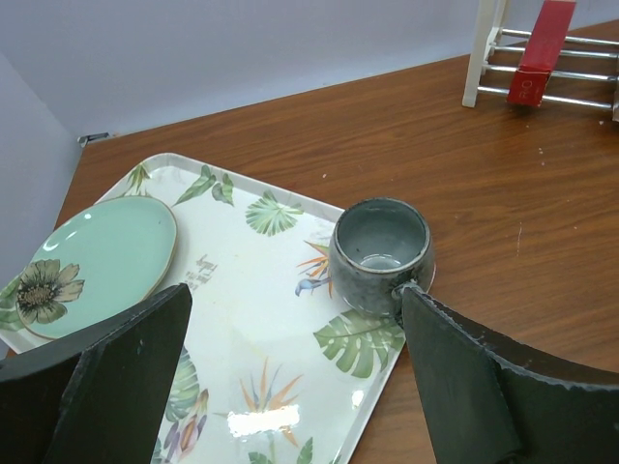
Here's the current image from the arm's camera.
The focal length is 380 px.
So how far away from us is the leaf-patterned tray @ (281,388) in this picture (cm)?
roughly 33.9 cm
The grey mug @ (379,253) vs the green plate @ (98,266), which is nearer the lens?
the grey mug
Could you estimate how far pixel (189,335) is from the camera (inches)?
roughly 15.1 in
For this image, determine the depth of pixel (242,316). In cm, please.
roughly 38.8 cm
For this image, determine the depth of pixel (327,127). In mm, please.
roughly 561 mm
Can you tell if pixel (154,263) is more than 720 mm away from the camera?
no
